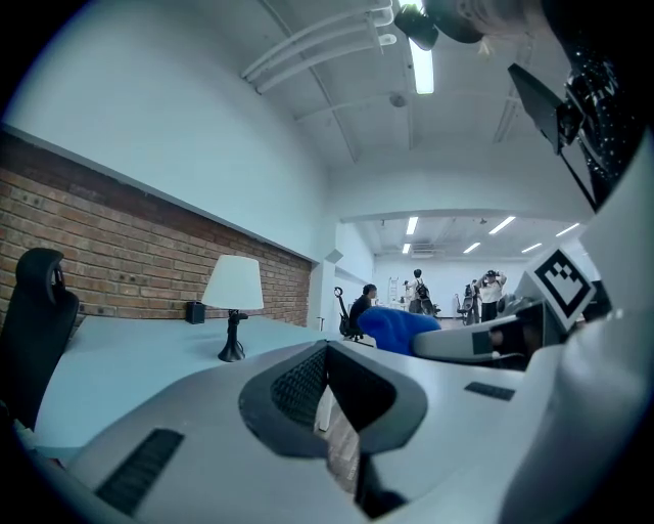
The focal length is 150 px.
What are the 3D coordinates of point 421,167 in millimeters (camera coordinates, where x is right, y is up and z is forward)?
(1467, 1472, 1897)

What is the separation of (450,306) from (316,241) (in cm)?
656.1

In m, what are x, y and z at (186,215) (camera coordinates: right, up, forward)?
(-0.895, 0.314, 0.773)

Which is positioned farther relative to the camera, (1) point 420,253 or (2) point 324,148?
(1) point 420,253

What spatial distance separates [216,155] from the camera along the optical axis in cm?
79.1

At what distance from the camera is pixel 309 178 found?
1952 millimetres

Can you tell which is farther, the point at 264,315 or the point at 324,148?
the point at 324,148

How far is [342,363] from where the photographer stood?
0.088 metres

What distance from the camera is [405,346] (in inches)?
5.35

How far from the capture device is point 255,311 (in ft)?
4.317

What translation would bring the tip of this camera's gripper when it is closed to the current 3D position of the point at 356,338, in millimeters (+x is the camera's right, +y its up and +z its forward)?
(550, -1285, 2480)

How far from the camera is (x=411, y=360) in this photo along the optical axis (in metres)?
0.069

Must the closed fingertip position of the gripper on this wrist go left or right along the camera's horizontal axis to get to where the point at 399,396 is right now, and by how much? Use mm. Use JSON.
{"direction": "right", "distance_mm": 20}

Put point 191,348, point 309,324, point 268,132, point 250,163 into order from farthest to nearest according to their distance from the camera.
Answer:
point 309,324, point 268,132, point 250,163, point 191,348

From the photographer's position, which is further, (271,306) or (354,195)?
(354,195)

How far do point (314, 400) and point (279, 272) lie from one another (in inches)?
64.22

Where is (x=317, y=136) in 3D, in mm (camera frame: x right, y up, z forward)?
(-116, 1901, 1916)

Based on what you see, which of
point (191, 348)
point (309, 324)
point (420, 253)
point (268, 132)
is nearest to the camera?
point (191, 348)

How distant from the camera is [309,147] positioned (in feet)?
6.345

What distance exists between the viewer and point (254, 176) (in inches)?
44.55

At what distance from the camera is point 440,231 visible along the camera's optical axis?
15.071ft

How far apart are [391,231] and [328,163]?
3221 mm

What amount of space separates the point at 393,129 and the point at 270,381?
2829 millimetres

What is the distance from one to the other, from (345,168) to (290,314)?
2529mm

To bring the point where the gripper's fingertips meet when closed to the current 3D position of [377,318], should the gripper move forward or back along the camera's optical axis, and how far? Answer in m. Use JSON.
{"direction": "forward", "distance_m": 0.043}

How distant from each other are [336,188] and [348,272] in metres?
1.843

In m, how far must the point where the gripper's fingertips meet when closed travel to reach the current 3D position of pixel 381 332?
0.065
